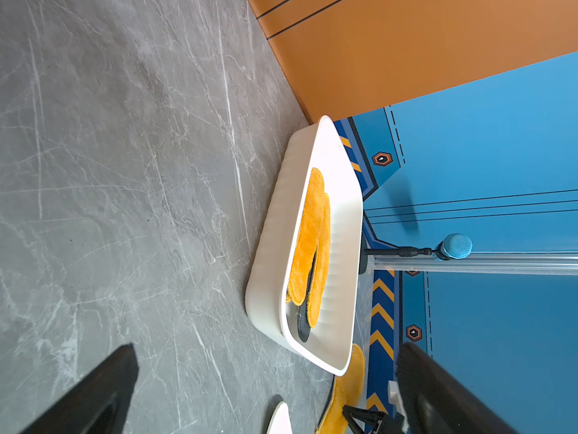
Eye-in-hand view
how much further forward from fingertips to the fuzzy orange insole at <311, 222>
30.8 cm
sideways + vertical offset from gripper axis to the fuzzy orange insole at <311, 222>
Right: 6.6 cm, down: 12.6 cm
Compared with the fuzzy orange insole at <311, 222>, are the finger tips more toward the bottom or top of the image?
Bottom
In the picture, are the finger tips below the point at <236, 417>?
No
